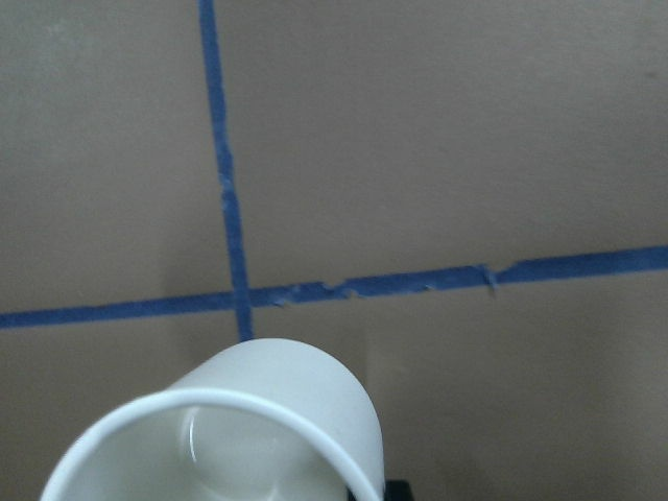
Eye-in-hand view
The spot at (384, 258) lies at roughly 0.230 metres from the camera.
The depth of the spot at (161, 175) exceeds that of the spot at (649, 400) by 0.073 metres.
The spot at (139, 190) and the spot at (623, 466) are 0.271 metres apart.
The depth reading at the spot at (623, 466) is 0.199 metres.
